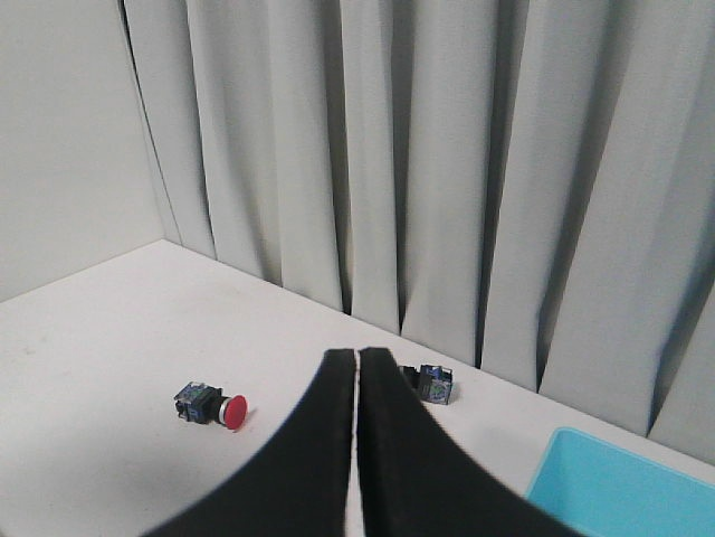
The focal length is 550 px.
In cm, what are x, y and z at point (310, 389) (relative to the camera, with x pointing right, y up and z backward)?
(-0.7, -2.3, -9.3)

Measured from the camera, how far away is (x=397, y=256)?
745mm

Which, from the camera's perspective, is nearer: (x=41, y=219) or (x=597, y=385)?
(x=597, y=385)

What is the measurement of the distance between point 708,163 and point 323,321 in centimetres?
52.3

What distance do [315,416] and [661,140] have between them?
491mm

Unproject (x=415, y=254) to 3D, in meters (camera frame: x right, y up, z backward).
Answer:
(0.080, 0.001, -0.720)

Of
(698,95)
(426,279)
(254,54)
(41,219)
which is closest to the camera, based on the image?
(698,95)

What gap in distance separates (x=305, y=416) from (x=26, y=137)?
0.884 metres

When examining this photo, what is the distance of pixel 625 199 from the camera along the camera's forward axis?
514 mm

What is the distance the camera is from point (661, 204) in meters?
0.499

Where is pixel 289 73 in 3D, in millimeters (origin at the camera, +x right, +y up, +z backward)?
(-81, 230, -697)

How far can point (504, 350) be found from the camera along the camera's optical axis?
0.686m

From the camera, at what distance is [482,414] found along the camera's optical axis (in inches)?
25.74

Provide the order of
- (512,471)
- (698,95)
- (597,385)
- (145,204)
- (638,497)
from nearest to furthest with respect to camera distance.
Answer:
(698,95), (638,497), (512,471), (597,385), (145,204)

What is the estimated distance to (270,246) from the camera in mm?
915

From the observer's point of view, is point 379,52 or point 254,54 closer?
point 379,52

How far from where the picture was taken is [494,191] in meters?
0.625

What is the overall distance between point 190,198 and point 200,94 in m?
0.198

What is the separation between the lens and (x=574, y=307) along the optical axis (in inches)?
23.49

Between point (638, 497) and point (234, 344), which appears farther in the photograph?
point (234, 344)

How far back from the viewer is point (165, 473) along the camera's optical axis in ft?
1.896

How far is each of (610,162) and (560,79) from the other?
90 millimetres

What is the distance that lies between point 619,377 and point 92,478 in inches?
22.41
